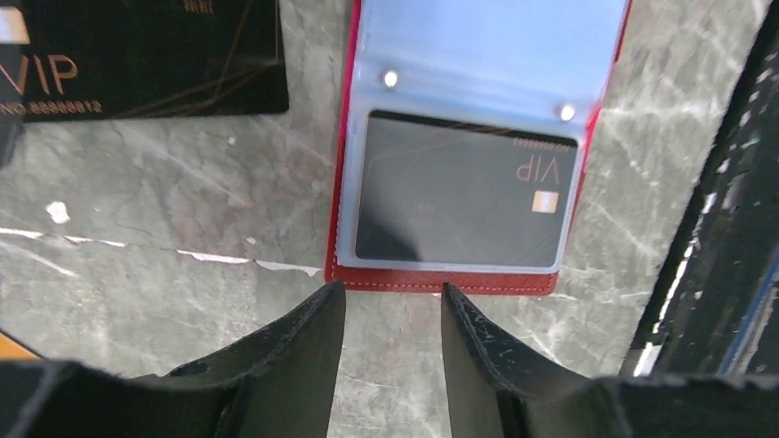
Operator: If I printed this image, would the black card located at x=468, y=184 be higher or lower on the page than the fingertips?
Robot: higher
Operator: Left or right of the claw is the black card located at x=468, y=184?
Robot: right
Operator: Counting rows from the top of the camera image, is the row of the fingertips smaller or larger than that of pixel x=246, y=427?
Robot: smaller
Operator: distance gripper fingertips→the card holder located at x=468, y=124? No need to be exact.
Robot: about 0.07 m
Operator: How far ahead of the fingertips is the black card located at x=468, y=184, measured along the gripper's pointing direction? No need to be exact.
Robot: about 0.04 m
